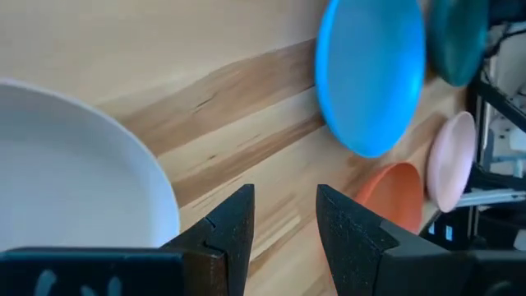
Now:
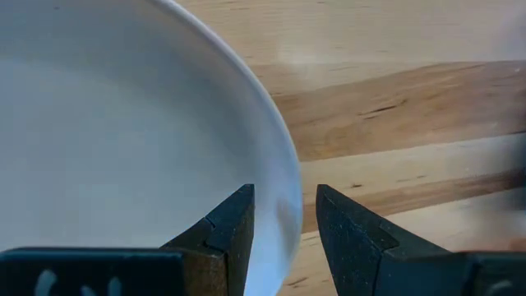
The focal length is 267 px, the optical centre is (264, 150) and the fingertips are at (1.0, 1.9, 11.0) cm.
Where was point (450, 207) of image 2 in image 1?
[290, 149]
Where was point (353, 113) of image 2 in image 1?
[184, 111]
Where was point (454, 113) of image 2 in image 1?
[256, 90]
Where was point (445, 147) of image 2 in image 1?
[263, 111]
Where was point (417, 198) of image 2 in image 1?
[261, 151]
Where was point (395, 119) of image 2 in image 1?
[216, 106]
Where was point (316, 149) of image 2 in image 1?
[170, 141]
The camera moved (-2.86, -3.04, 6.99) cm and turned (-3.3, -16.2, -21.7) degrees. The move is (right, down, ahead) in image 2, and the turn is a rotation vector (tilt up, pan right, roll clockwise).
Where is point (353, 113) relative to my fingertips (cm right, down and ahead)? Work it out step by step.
In image 1: (184, 111)
Lens distortion: small
With the camera's turn undone = (184, 111) rotated by (3.3, 16.2, 21.7) degrees = (282, 85)
Disparity in x = 282 - 353 = -71 px
Pixels from centre = 282 - 264 = 18 px
Depth = (focal length * move right - pixels from centre * move ahead) / disparity = (267 * (-2.86) - 18 * 6.99) / (-71) = (-763.62 - 125.82) / (-71) = -889.44 / (-71) = 12.5 cm
Right of the camera = (x - centre x) * depth / focal length = (353 - 264) * 12.5 / 267 = 4.2 cm
Down from the camera = (y - centre y) * depth / focal length = (113 - 150) * 12.5 / 267 = -1.7 cm
From the fingertips = (right, down, depth) - fingertips = (4.2, -1.7, 12.5) - (1.0, 1.9, 11.0) = (3.2, -3.6, 1.5) cm
Would the fingertips close on that exact spot? no
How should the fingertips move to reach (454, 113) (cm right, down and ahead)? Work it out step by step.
In image 1: (256, 90)
Lens distortion: small
With the camera's turn undone = (256, 90) rotated by (3.3, 16.2, 21.7) degrees = (359, 87)
Disparity in x = 359 - 454 = -95 px
Pixels from centre = 359 - 264 = 95 px
Depth = (focal length * move right - pixels from centre * move ahead) / disparity = (267 * (-2.86) - 95 * 6.99) / (-95) = (-763.62 - 664.05) / (-95) = -1427.67 / (-95) = 15.0 cm
Right of the camera ~ 10.8 cm
Down from the camera ~ -2.1 cm
From the fingertips = (right, down, depth) - fingertips = (10.8, -2.1, 15.0) - (1.0, 1.9, 11.0) = (9.8, -4.0, 4.0) cm
Would the fingertips close on that exact spot? no
